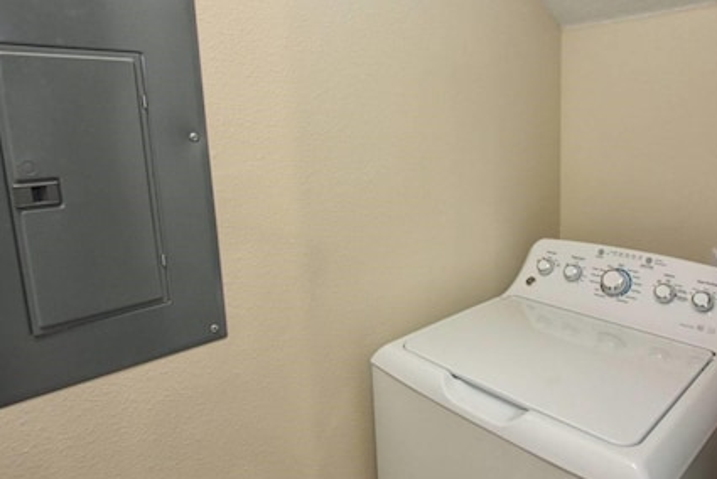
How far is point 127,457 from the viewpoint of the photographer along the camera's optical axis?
31.8 inches

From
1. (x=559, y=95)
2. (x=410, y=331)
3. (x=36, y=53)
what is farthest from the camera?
(x=559, y=95)

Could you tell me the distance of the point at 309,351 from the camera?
0.97m

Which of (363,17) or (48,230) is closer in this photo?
(48,230)

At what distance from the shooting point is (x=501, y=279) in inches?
51.6

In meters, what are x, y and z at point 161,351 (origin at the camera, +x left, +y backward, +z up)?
(0.31, -0.81, -0.18)

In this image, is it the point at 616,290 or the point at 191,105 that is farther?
the point at 616,290

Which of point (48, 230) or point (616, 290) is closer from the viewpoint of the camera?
point (48, 230)

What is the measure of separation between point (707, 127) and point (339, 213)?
0.96m

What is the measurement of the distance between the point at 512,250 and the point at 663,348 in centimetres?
52

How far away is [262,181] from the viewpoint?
2.84ft

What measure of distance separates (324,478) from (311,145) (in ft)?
2.28

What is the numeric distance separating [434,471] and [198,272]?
0.56m

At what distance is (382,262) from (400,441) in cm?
37

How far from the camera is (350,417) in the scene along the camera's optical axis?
105cm

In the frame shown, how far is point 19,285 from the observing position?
697 mm

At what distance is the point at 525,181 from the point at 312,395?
32.7 inches

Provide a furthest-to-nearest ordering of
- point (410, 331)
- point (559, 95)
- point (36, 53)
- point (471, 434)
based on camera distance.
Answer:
1. point (559, 95)
2. point (410, 331)
3. point (471, 434)
4. point (36, 53)

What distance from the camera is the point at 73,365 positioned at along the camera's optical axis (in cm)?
75

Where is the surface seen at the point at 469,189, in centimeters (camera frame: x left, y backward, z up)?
(-29, -118, 13)

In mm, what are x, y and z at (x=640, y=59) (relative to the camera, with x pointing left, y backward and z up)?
(-773, -1181, 492)

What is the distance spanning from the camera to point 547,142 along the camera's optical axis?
1375 mm

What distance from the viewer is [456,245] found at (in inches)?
46.5
